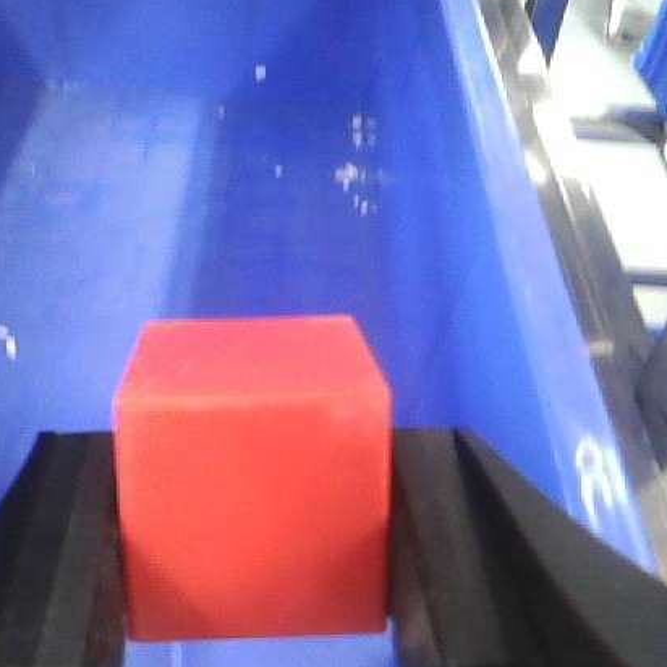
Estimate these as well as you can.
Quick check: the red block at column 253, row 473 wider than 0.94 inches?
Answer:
yep
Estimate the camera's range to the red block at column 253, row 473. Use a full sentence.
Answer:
From the lens, the red block at column 253, row 473 is about 9.9 centimeters away.
